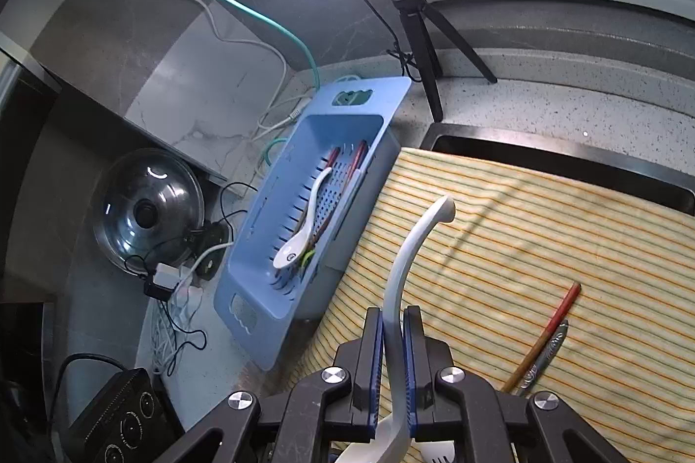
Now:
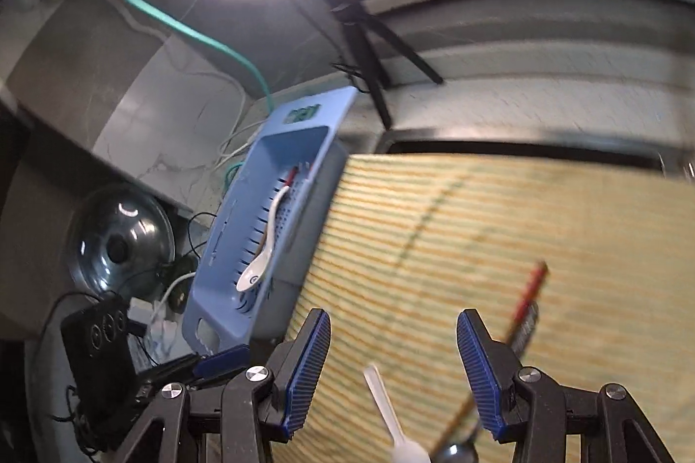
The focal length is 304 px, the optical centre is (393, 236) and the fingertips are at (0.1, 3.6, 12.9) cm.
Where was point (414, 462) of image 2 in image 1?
[439, 449]
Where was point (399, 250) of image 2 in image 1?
[445, 250]
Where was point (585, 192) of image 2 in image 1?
[624, 221]
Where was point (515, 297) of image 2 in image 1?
[549, 310]
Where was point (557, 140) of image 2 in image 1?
[602, 159]
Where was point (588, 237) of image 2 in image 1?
[621, 265]
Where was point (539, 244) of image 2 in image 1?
[577, 264]
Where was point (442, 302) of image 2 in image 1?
[483, 306]
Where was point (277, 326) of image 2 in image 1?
[317, 309]
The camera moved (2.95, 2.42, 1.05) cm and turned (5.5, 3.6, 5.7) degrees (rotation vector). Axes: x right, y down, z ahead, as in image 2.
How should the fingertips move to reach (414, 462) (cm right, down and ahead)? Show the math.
Match in image 1: (439, 449)
Lens distortion: too large to triangulate
Depth ≈ 18.4 cm
Right of the camera ≈ 1.7 cm
Down from the camera ≈ 17.2 cm
Offset = (right, down, depth) - fingertips = (1.7, 17.2, 18.4) - (0.1, 3.6, 12.9) = (1.6, 13.6, 5.5) cm
Between the fingers? no
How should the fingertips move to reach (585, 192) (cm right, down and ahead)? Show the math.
Match in image 1: (624, 221)
Lens distortion: noticeable, but triangulation still works here
Without the rotation = (624, 221) rotated by (-5.5, -3.6, -5.7) degrees = (593, 229)
Parallax in y = 229 - 192 = 37 px
Pixels from centre = 229 - 236 = -7 px
Depth = (focal length · move down - pixels from centre · move ahead) / parallax = (304 · 2.42 - (-7) · 1.05) / 37 = (735.68 - (-7.35)) / 37 = 743.03 / 37 = 20.1 cm
Right of the camera ≈ 15.1 cm
Down from the camera ≈ -3.5 cm
Offset = (right, down, depth) - fingertips = (15.1, -3.5, 20.1) - (0.1, 3.6, 12.9) = (15.0, -7.1, 7.2) cm
Between the fingers? no
